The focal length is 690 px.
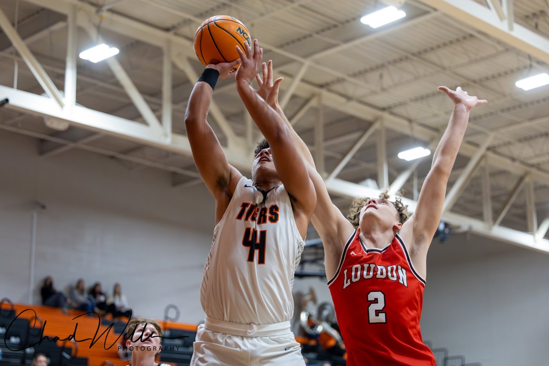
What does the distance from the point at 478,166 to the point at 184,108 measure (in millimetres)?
8314

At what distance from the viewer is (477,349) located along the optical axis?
2538 centimetres

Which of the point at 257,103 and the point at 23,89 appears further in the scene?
the point at 23,89

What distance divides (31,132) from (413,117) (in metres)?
10.1

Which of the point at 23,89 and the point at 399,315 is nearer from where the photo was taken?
the point at 399,315

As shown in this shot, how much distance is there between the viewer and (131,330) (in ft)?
14.7

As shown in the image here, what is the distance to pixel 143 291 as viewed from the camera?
20906 millimetres

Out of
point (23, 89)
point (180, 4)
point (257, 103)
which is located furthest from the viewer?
point (23, 89)

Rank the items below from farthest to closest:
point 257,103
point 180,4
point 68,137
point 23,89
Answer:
1. point 68,137
2. point 23,89
3. point 180,4
4. point 257,103

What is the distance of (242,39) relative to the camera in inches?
161

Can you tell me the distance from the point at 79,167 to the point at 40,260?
303 cm

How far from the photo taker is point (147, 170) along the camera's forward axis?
870 inches

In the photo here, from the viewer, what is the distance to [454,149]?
4.39 meters

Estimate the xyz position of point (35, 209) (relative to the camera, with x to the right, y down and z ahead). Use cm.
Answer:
(-656, 74, 1906)

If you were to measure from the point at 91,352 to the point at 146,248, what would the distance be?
7669mm

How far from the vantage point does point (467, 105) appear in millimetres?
4621

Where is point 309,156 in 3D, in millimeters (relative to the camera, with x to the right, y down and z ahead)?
(231, -173, 4570)

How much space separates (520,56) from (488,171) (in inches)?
252

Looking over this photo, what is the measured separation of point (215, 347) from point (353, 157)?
18383 mm

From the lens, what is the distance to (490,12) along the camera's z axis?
415 inches

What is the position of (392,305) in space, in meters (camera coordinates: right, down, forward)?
(0.67, 0.70, 3.94)

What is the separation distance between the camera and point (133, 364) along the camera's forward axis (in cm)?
430

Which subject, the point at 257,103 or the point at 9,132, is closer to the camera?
the point at 257,103
